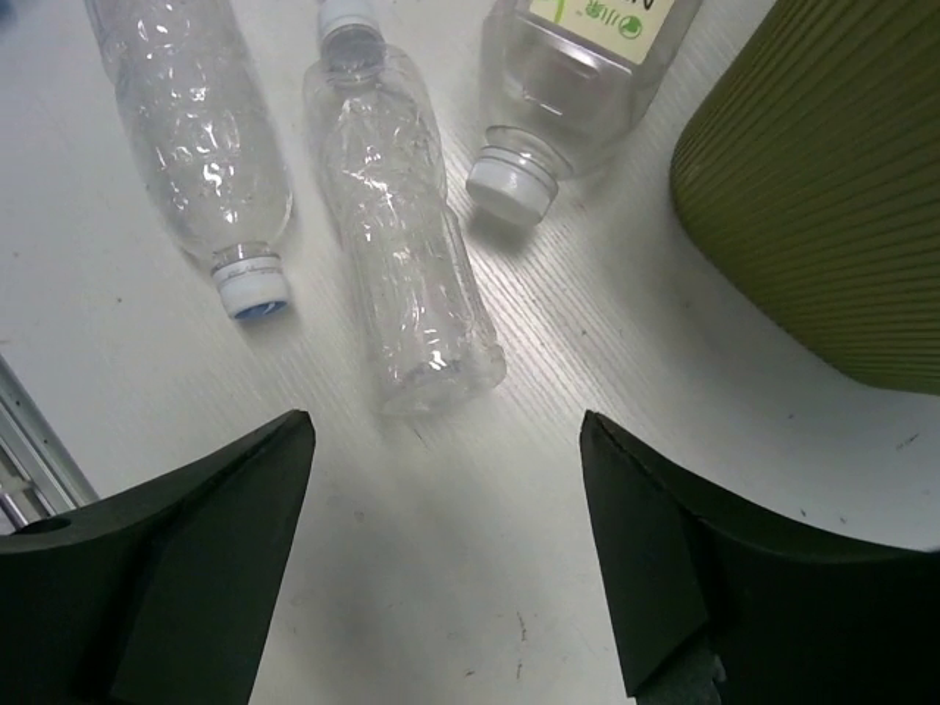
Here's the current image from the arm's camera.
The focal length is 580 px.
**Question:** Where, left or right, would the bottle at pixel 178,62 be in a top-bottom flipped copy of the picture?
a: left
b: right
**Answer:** a

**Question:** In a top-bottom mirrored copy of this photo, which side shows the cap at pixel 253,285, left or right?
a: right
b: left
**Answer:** b

